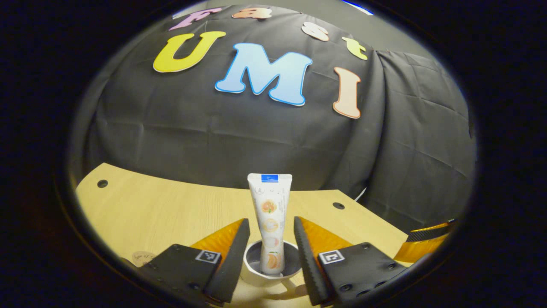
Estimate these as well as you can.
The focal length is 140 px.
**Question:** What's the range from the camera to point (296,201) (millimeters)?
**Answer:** 486 millimeters.

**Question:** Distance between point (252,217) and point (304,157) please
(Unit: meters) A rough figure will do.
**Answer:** 0.40 meters.

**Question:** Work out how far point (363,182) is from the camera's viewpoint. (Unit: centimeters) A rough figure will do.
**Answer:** 79 centimeters.

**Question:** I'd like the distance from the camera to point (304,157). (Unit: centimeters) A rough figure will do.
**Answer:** 63 centimeters.

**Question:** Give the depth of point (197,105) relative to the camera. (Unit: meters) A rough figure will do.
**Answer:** 0.45 meters.

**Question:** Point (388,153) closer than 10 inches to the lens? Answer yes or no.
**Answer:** No.

